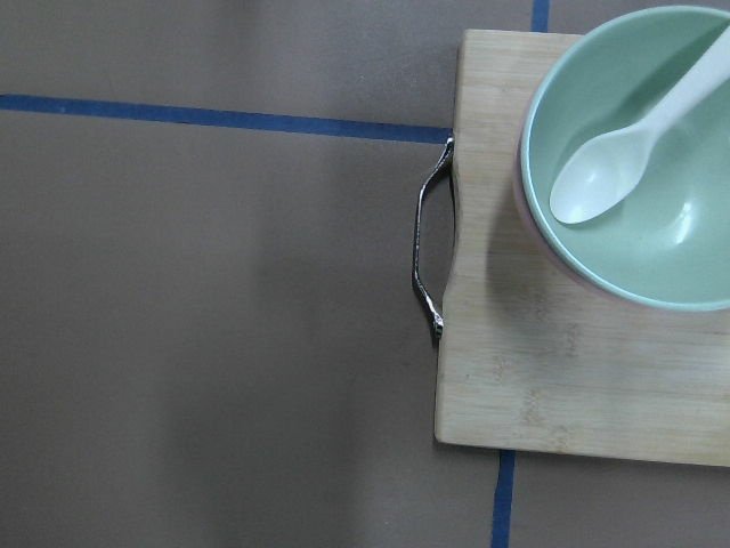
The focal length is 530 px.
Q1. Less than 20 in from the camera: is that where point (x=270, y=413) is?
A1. yep

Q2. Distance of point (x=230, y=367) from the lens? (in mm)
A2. 312

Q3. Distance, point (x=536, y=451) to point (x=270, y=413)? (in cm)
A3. 15.2

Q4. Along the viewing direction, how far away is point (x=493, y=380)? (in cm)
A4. 29.5

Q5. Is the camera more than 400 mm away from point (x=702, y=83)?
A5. nope

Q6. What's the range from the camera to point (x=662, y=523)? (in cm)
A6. 29.9

